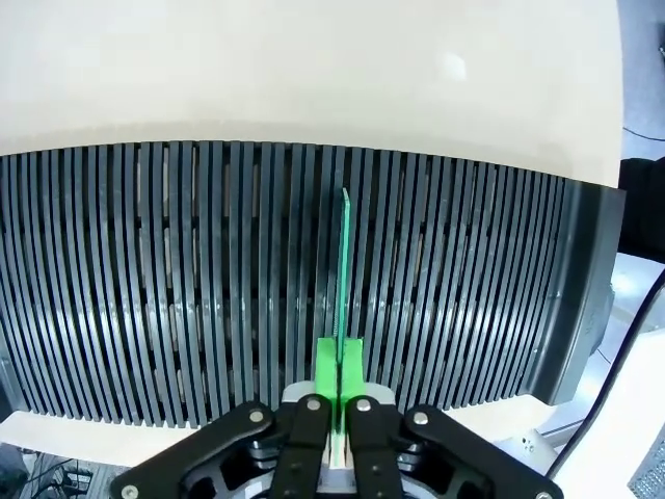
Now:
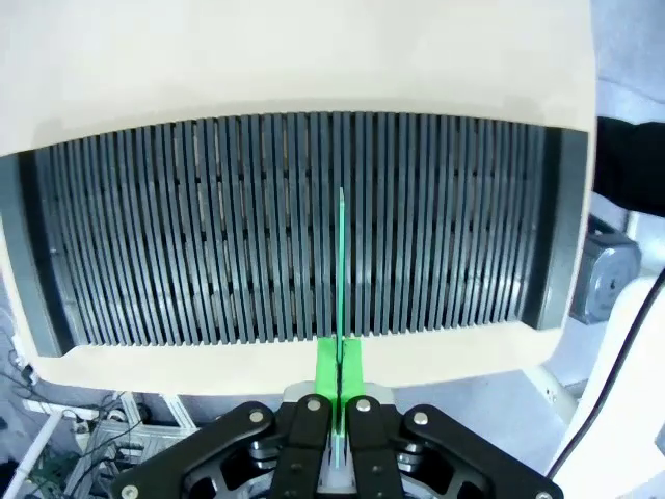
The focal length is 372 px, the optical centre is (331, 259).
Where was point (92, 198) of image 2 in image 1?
[29, 235]
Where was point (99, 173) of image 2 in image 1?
[38, 200]
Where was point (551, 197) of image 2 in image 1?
[582, 261]
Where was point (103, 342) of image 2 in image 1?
[45, 411]
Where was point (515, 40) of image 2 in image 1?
[554, 78]
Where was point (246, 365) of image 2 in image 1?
hidden
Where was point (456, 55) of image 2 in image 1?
[494, 89]
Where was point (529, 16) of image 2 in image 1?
[568, 53]
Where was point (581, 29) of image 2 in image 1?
[614, 74]
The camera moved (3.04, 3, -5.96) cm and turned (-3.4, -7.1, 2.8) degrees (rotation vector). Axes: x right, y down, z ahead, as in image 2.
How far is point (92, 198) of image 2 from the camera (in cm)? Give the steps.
Same point in image 1: (29, 235)
Lens distortion: too large to triangulate
Estimated depth ≈ 24.3 cm
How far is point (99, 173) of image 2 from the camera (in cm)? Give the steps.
Same point in image 1: (38, 200)
Lens distortion: too large to triangulate
Estimated depth ≈ 23.8 cm
